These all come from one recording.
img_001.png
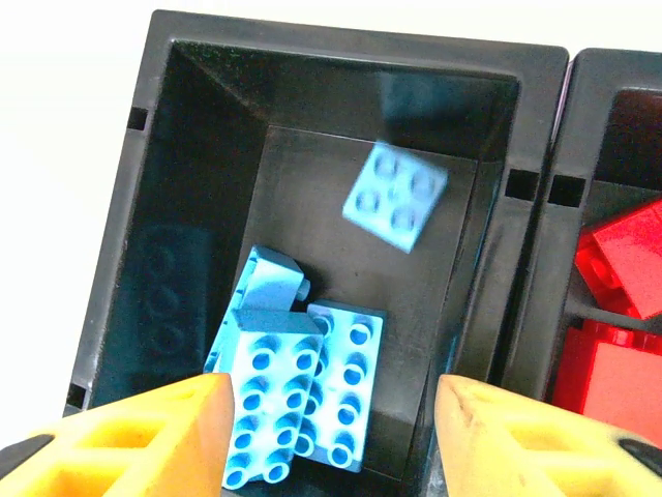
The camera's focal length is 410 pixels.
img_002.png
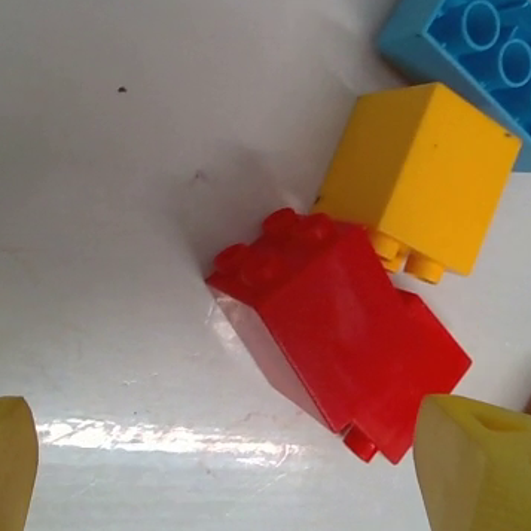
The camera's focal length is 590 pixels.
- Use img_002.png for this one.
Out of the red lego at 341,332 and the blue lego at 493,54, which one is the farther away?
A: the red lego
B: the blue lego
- B: the blue lego
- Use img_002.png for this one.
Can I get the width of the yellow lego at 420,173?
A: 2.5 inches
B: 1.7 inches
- B: 1.7 inches
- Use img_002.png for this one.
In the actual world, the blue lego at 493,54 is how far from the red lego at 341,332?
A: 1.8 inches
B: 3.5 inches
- B: 3.5 inches
